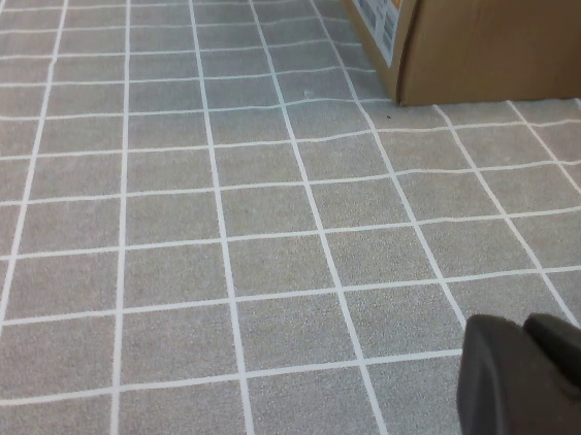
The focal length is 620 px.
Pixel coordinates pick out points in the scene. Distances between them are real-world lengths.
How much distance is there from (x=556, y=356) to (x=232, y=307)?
190 mm

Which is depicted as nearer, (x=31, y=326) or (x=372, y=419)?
(x=372, y=419)

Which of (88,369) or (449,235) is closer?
(88,369)

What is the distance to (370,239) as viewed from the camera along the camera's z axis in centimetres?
30.8

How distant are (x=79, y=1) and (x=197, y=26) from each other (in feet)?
0.339

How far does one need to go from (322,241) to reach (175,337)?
8.8cm

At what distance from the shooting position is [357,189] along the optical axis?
337 millimetres

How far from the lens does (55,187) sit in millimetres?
329

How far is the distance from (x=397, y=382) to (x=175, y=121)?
21.4 centimetres

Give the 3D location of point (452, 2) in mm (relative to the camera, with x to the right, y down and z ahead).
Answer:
(89, -118, 353)

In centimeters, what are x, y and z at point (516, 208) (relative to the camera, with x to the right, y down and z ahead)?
(11.7, -0.4, 33.0)

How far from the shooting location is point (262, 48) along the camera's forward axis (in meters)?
0.454

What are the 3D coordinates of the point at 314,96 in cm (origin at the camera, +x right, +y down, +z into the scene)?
(1.5, -7.8, 40.7)

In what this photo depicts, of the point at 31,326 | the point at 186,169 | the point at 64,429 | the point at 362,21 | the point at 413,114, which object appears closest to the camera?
the point at 64,429

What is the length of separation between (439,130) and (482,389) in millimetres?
311

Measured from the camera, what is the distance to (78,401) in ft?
0.770

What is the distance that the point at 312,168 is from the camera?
350 mm

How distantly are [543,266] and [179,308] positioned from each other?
17.1 centimetres

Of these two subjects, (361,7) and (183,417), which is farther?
(361,7)

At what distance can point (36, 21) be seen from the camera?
1.551 ft

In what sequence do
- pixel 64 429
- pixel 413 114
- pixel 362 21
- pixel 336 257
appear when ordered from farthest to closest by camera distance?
pixel 362 21 → pixel 413 114 → pixel 336 257 → pixel 64 429

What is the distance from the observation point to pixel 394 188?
1.114 feet

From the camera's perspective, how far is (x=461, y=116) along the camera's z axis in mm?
395
